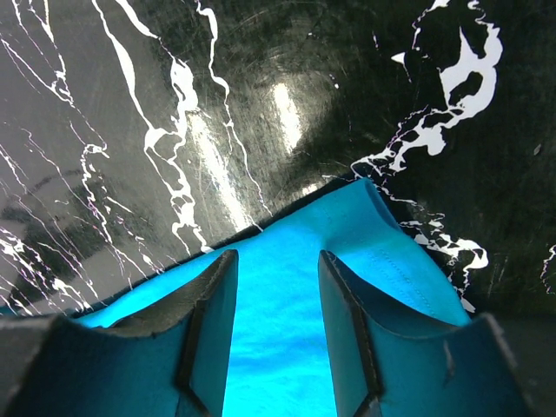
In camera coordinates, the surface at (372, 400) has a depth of seven centimetres.
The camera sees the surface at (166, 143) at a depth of sixteen centimetres.
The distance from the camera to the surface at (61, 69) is sixteen centimetres.
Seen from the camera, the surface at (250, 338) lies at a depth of twenty-three centimetres.
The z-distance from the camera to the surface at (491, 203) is thirteen centimetres.
